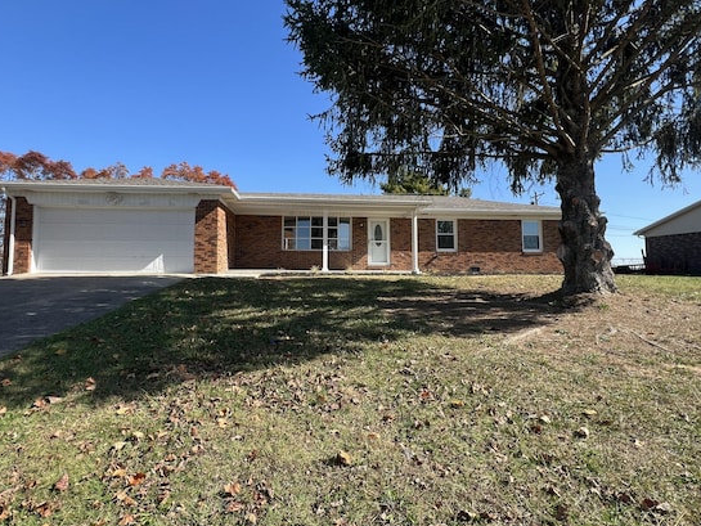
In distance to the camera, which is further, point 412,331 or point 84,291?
point 84,291

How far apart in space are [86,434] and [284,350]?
2286 mm

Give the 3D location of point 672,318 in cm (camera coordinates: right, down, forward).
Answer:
(473, 81, 685)

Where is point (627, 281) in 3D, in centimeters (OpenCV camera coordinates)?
(703, 44, 1174)

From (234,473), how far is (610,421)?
2.87m

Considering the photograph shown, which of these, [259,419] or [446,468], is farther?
[259,419]

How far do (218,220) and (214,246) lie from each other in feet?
2.70

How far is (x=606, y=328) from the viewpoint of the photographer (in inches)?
247

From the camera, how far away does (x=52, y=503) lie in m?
2.61

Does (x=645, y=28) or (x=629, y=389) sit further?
(x=645, y=28)

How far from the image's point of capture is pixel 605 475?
9.73 ft

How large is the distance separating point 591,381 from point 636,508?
6.16 feet

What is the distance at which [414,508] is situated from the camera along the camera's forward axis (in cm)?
267

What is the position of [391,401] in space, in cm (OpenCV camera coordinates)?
(36, 122, 401)

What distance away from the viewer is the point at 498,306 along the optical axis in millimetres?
8146

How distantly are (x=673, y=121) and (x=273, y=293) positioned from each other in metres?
8.86

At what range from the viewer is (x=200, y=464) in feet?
9.90

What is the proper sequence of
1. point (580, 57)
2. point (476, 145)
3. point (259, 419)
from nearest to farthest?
point (259, 419) < point (580, 57) < point (476, 145)

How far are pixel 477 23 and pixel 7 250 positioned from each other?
1419 cm

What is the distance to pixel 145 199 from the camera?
44.2 ft

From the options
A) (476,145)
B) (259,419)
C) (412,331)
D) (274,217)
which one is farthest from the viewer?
(274,217)

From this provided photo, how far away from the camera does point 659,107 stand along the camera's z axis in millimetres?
9276

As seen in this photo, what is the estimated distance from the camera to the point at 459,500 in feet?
8.99
